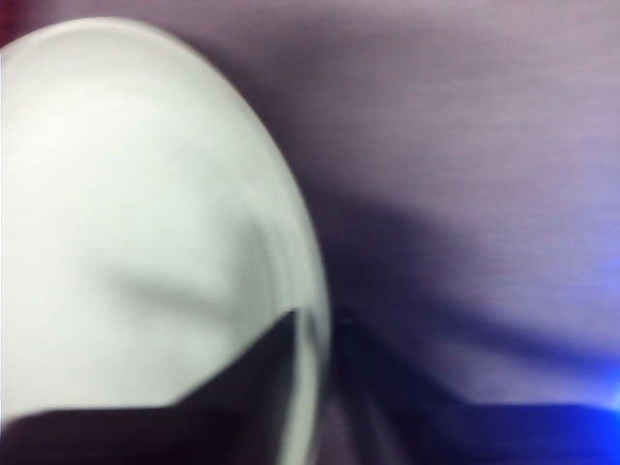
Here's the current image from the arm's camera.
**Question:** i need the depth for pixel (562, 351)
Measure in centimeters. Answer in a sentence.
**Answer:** The estimated depth of pixel (562, 351) from the camera is 12.0 cm.

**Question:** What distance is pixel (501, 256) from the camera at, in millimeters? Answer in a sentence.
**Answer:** From where the picture was taken, pixel (501, 256) is about 125 mm away.

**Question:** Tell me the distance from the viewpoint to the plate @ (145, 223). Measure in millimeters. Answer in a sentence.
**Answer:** The plate @ (145, 223) appears at a camera distance of 159 mm.

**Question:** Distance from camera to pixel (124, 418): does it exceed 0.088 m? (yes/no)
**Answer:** no

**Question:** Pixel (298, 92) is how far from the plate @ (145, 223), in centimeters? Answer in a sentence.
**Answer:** The distance separating the plate @ (145, 223) and pixel (298, 92) is roughly 7.2 cm.

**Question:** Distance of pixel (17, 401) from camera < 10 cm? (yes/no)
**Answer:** no

